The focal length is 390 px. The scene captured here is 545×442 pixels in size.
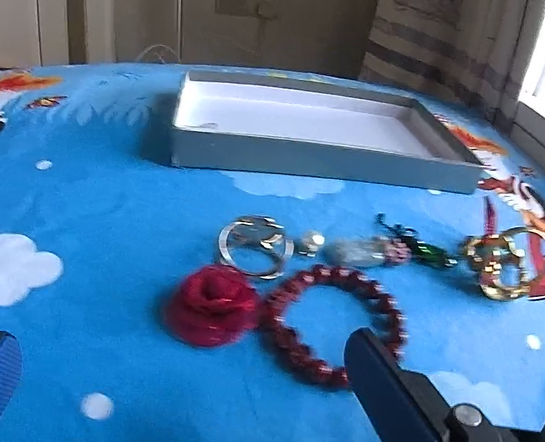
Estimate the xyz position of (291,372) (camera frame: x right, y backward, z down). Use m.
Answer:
(0.012, -0.178, 0.072)

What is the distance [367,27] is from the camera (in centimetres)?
99.4

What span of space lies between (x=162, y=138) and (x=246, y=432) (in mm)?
264

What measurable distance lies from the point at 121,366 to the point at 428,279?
198 millimetres

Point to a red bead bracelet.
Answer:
(331, 325)

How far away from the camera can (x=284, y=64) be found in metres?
1.024

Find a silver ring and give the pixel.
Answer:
(255, 244)

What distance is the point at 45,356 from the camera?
15.4 centimetres

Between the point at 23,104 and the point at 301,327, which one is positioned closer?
the point at 301,327

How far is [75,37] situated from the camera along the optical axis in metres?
0.841

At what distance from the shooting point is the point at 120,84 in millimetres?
421

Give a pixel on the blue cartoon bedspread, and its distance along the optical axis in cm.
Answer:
(90, 214), 24.0 cm

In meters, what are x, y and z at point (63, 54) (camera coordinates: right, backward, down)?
(-0.526, -0.854, -0.448)

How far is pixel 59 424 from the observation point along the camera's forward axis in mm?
131

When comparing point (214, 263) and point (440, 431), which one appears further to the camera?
point (214, 263)

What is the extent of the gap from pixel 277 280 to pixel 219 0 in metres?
0.907

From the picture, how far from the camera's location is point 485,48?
1.978ft

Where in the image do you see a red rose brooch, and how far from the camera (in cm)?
(212, 306), 17.8 cm

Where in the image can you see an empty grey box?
[312, 132]

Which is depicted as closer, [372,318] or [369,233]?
[372,318]

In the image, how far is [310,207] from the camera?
28.9 centimetres

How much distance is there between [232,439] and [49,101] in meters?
0.393
